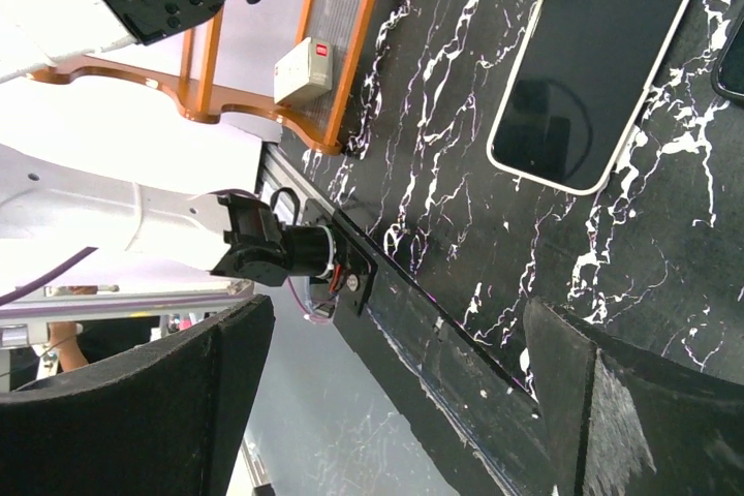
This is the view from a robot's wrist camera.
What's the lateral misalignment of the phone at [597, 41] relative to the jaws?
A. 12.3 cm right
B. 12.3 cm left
A.
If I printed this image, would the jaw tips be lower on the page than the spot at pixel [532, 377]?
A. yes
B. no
B.
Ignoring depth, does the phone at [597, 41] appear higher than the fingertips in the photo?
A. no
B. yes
B.
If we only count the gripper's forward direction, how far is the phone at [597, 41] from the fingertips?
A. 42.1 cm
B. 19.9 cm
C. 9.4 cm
B.
